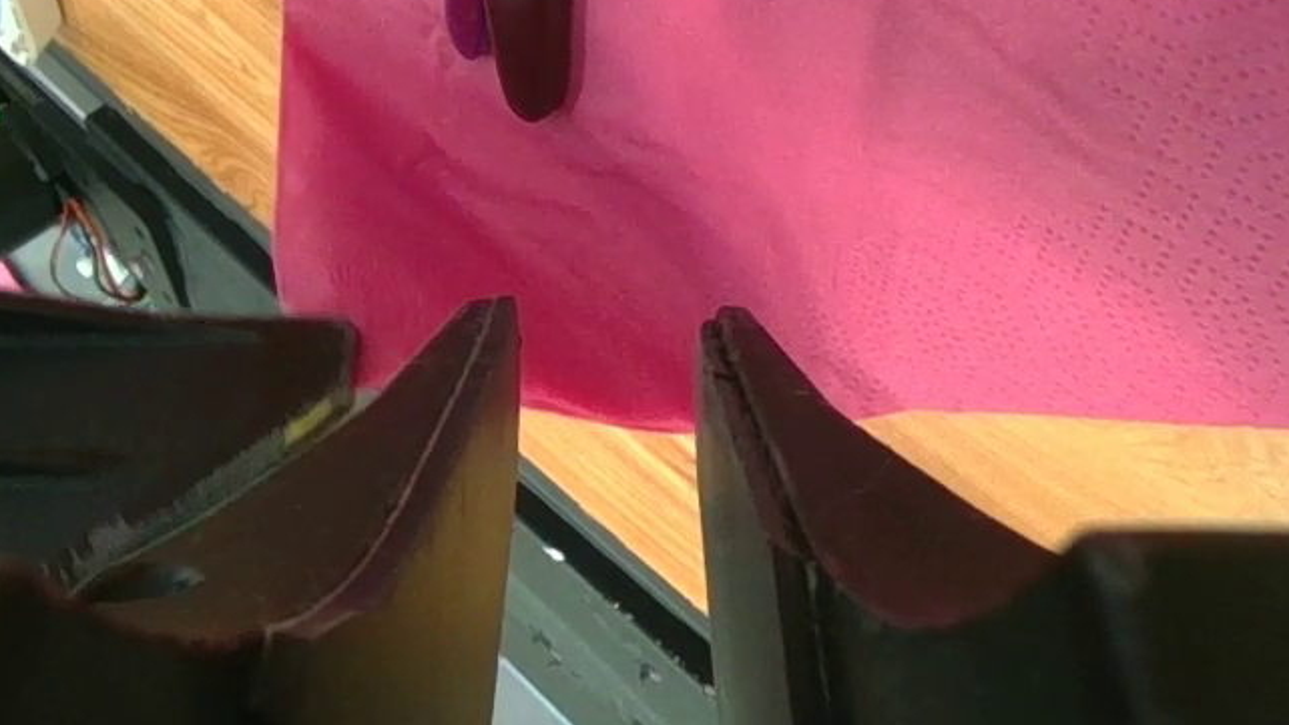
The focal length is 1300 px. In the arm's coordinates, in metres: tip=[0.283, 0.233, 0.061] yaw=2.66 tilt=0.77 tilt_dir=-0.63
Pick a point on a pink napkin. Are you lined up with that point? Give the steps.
Pink napkin: pixel (1037, 115)
Spot straight below the gripper: (855, 116)
Error right in the image ≈ 0.025 m
Error up in the image ≈ 0.015 m
Image right, in the arm's axes = (cos(yaw), sin(yaw)) = (cos(2.66), sin(2.66)) = (-0.886, 0.463)
Image up, in the arm's axes = (-sin(yaw), cos(yaw)) = (-0.463, -0.886)
Move = error right × image right + error up × image up = 0.025 × (-0.886, 0.463) + 0.015 × (-0.463, -0.886) = (-0.029, -0.002) m
Target = tip + move = (0.283, 0.233) + (-0.029, -0.002) = (0.254, 0.231) m
Distance to move = √((-0.029)² + (-0.002)²) = 0.029 m
Lined up (within 0.02 m)? 0.029 ≥ 0.02, so no
